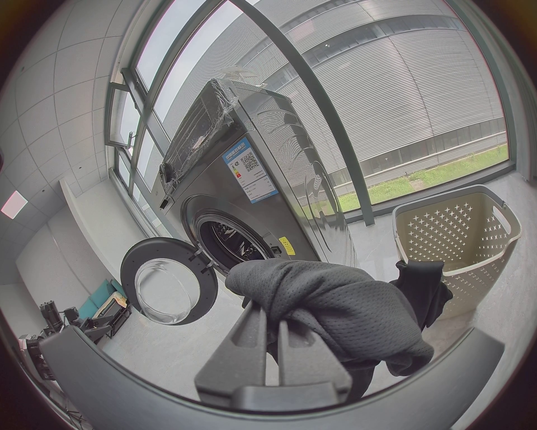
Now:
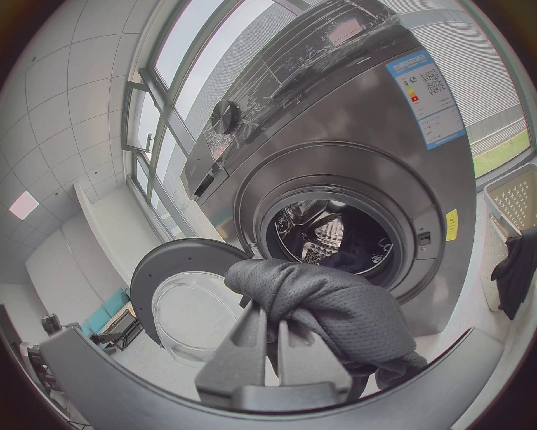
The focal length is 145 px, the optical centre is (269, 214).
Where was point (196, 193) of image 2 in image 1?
[161, 206]
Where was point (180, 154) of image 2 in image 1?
[157, 154]
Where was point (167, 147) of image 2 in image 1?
[147, 146]
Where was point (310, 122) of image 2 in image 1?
[199, 185]
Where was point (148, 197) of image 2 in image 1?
[130, 190]
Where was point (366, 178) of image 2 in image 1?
[232, 214]
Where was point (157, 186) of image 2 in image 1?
[138, 180]
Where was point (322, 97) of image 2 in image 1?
[201, 174]
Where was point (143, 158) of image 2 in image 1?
[125, 153]
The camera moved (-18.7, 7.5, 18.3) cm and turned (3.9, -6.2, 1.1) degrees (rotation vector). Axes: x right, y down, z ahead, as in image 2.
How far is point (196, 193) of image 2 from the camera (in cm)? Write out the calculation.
In image 1: (161, 206)
Lens distortion: too large to triangulate
Depth by eye ≈ 38.5 cm
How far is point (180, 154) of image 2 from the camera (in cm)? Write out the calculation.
In image 1: (157, 154)
Lens distortion: too large to triangulate
Depth by eye ≈ 157.9 cm
